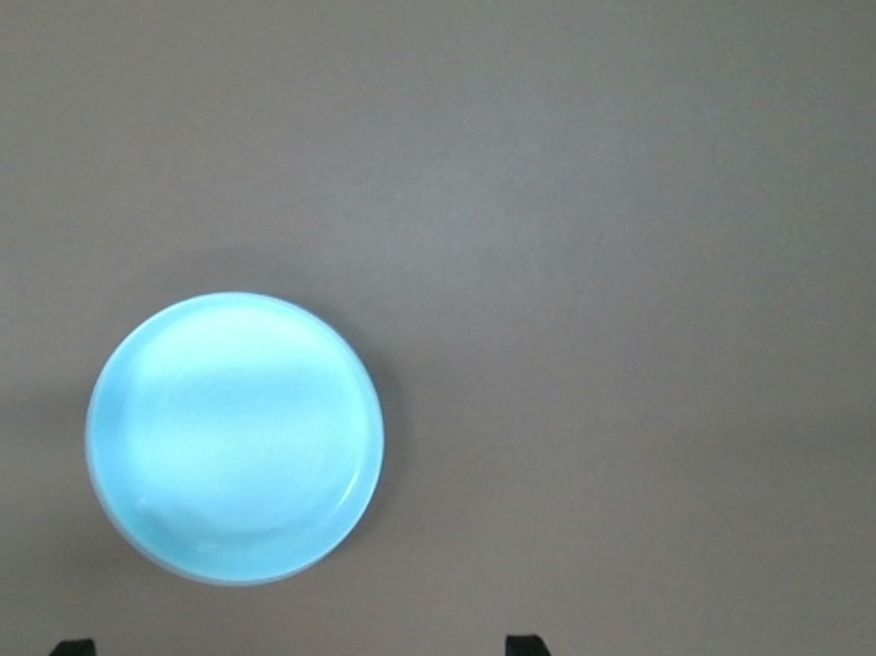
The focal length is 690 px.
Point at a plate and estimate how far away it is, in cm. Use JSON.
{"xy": [233, 426], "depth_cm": 44.8}
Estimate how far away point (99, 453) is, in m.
0.443
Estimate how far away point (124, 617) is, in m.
0.468
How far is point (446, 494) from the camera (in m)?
0.456
